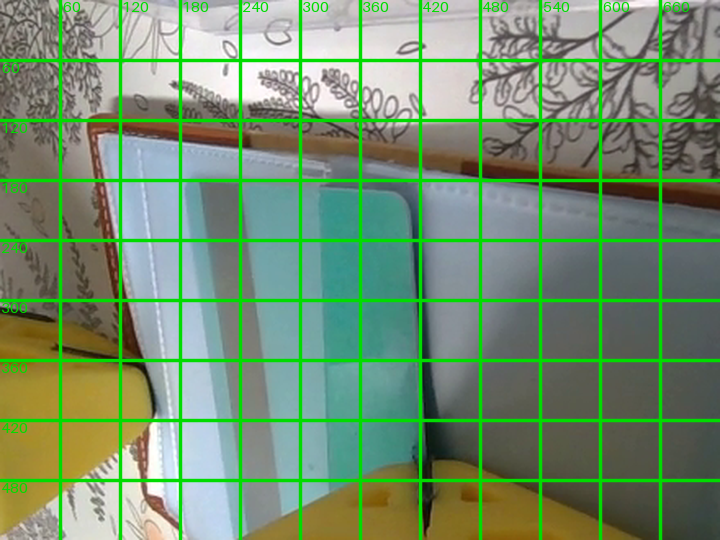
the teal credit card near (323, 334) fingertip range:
1 inch
